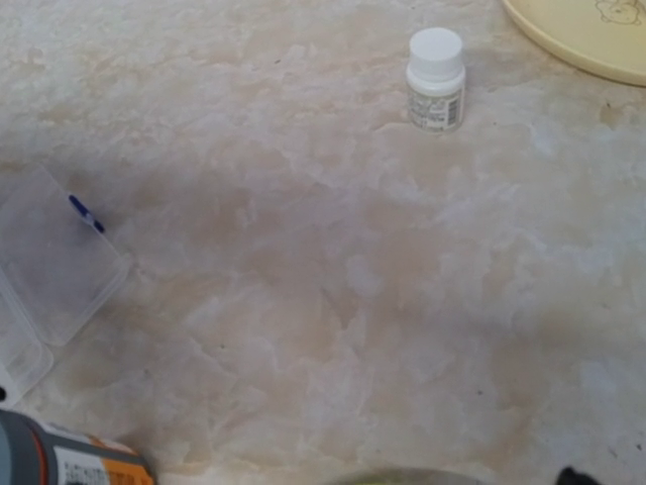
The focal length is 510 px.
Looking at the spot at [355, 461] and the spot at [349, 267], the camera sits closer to the spot at [355, 461].
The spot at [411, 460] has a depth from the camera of 221 millimeters.
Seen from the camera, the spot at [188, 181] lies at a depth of 321 millimeters.
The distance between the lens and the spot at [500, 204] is 276 millimeters.
